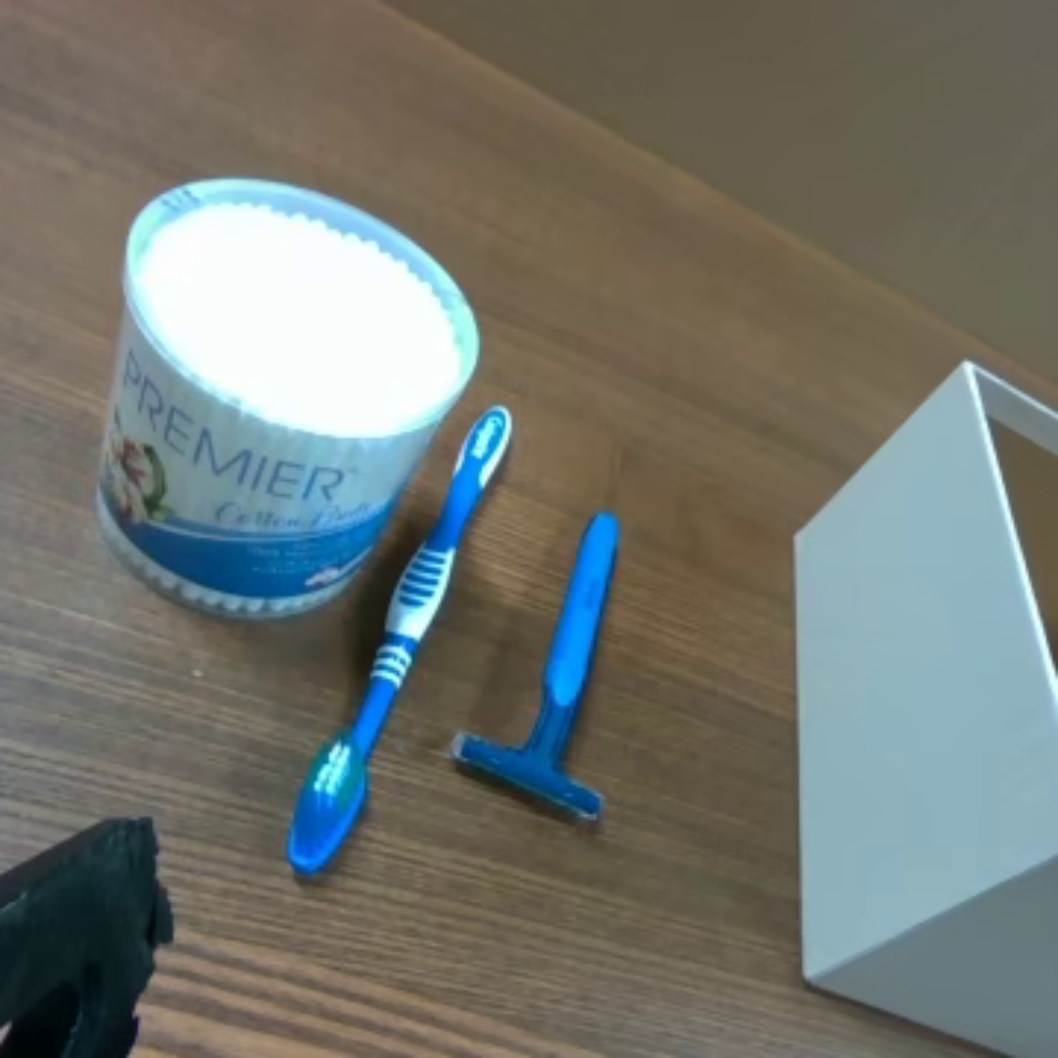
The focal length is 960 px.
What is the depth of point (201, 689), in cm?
23.5
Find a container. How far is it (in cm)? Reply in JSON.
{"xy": [242, 501], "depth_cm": 21.7}
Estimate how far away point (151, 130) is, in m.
0.360
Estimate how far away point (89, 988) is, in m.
0.083
